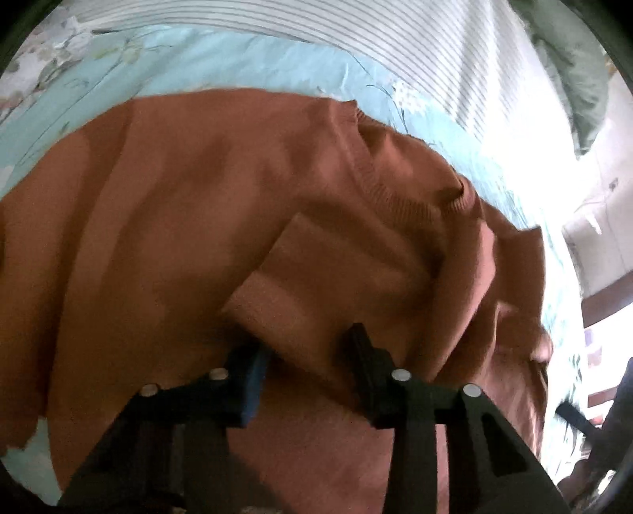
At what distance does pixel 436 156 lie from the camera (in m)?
0.19

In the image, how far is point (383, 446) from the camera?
0.363 feet

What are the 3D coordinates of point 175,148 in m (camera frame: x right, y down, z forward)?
(-0.080, -0.069, 0.115)

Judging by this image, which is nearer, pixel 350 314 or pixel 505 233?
pixel 350 314

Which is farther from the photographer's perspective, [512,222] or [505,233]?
[512,222]

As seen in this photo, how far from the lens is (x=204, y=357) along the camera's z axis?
10.1 centimetres

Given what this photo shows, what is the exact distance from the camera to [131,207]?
9.9 centimetres

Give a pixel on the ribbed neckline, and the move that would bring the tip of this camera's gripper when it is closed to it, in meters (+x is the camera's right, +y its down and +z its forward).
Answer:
(411, 209), offset (0.079, -0.080, 0.049)

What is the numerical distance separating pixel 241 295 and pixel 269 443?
73mm

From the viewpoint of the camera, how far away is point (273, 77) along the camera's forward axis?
16.9 centimetres

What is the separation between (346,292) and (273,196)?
0.07 m

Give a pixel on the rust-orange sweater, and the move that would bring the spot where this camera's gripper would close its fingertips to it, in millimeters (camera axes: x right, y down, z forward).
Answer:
(178, 222), offset (-66, -57, -23)

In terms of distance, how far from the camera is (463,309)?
121 millimetres

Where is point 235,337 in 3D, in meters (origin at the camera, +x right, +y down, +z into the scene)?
(-0.037, 0.034, 0.110)

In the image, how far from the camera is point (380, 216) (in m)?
0.17

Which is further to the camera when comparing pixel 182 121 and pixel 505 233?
pixel 505 233

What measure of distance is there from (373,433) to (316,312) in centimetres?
7.9

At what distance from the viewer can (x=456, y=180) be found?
0.19 meters

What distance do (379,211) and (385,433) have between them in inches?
5.75
